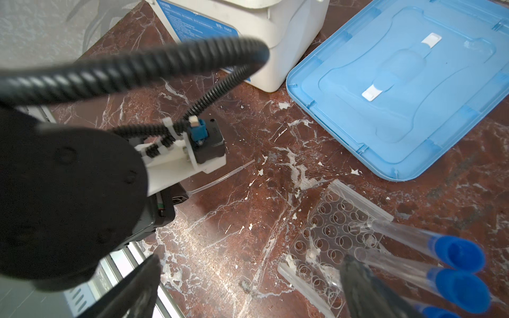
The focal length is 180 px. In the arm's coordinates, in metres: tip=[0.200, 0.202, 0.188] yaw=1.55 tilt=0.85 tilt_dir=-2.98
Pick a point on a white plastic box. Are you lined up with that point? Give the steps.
White plastic box: pixel (285, 23)
Going straight down, the gripper lands at: (270, 242)
Error right in the image ≈ 0.041 m
Error up in the image ≈ 0.249 m
Image right, in the arm's axes = (cos(yaw), sin(yaw)) = (cos(1.55), sin(1.55)) = (0.021, 1.000)
Image up, in the arm's axes = (-sin(yaw), cos(yaw)) = (-1.000, 0.021)
Move = error right · image right + error up · image up = 0.041 · (0.021, 1.000) + 0.249 · (-1.000, 0.021) = (-0.248, 0.046) m
Target = tip + move = (0.200, 0.202) + (-0.248, 0.046) = (-0.048, 0.248) m
Length of the move = √((-0.248)² + 0.046²) = 0.252 m
Lined up (within 0.02 m)? 0.252 ≥ 0.02, so no
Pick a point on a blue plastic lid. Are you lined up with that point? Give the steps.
Blue plastic lid: pixel (405, 77)
Going straight down, the gripper lands at: (270, 242)
Error right in the image ≈ 0.234 m
Error up in the image ≈ 0.234 m
Image right, in the arm's axes = (cos(yaw), sin(yaw)) = (cos(1.55), sin(1.55)) = (0.021, 1.000)
Image up, in the arm's axes = (-sin(yaw), cos(yaw)) = (-1.000, 0.021)
Move = error right · image right + error up · image up = 0.234 · (0.021, 1.000) + 0.234 · (-1.000, 0.021) = (-0.229, 0.239) m
Target = tip + move = (0.200, 0.202) + (-0.229, 0.239) = (-0.029, 0.441) m
Length of the move = √((-0.229)² + 0.239²) = 0.331 m
Lined up (within 0.02 m)? 0.331 ≥ 0.02, so no
